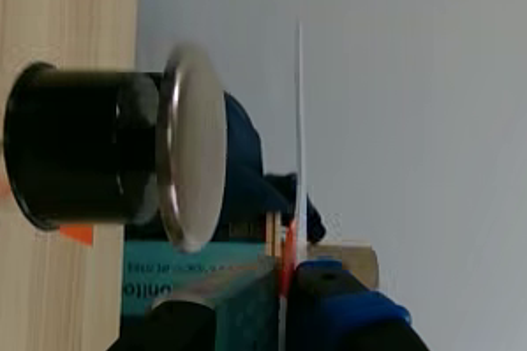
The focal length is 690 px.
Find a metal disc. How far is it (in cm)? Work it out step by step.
Position in the image: (191, 136)
Edges: (191, 44), (191, 251)
Size in the image = 251 − 44 = 207 px
Real size ≈ 4.5 cm
Depth = focal length × real size ÷ size in the image = 690 × 4.5 ÷ 207 = 15.0 cm
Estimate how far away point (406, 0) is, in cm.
99.2
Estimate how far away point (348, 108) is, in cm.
107.3
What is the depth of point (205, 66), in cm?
16.1
